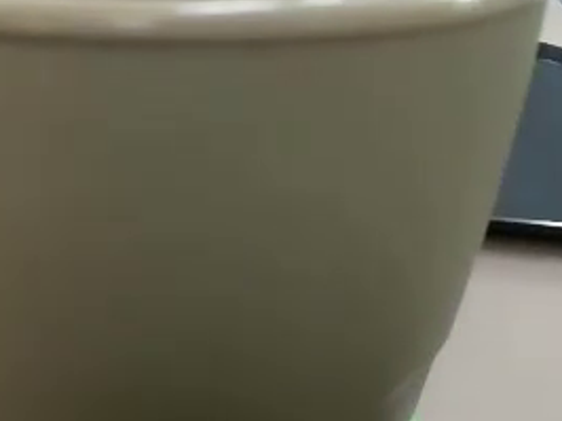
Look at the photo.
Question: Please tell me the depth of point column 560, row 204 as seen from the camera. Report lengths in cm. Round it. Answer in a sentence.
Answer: From the viewpoint of this photo, point column 560, row 204 is 42 cm away.

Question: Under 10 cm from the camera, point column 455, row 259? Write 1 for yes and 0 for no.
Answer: 1

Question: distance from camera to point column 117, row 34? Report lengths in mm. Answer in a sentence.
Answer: From the viewpoint of this photo, point column 117, row 34 is 47 mm away.

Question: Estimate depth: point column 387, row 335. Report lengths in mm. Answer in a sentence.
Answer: The z-distance from the camera to point column 387, row 335 is 71 mm.

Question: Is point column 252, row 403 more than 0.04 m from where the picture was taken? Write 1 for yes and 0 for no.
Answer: 1

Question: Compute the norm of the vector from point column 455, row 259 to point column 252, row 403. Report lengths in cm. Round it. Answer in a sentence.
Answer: The estimated distance from point column 252, row 403 to point column 455, row 259 is 2 cm.

